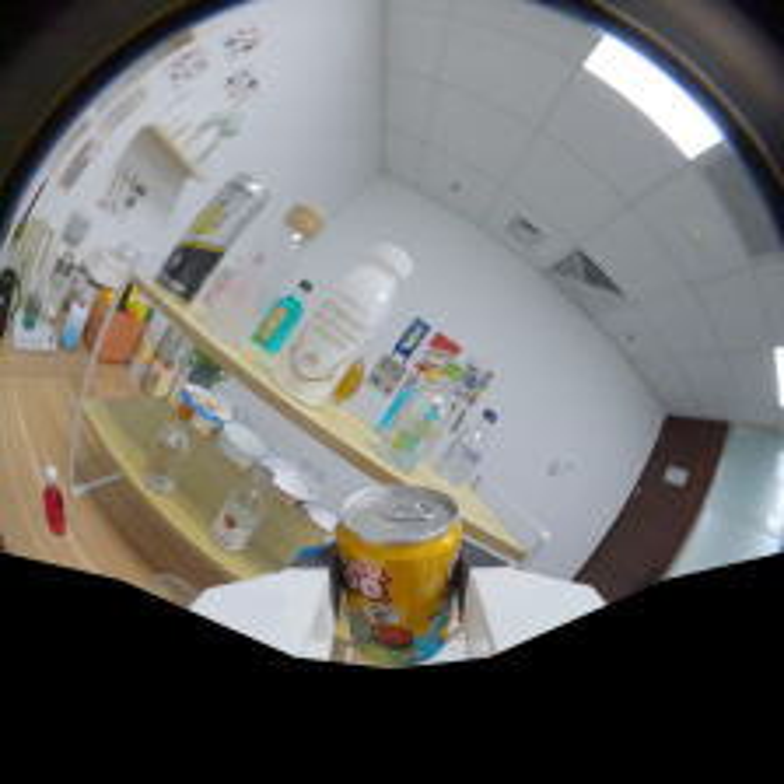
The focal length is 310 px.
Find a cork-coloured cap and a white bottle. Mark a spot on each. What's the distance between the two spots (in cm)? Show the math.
Cork-coloured cap: pixel (309, 222), depth ~ 23.7 cm
White bottle: pixel (316, 358), depth ~ 22.6 cm
Difference across the image ~ 12.9 cm
Depth difference = 23.7 - 22.6 = 1.1 cm
Total distance = sqrt(difference across the image**2 + depth difference**2) = sqrt(12.9**2 + 1.1**2) = 12.9 cm
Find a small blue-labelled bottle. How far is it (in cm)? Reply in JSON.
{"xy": [281, 320], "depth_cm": 34.0}
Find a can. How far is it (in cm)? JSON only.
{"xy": [397, 544], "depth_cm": 8.5}
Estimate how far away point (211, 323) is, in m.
0.229
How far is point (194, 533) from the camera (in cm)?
22.2
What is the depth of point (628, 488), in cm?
216.2
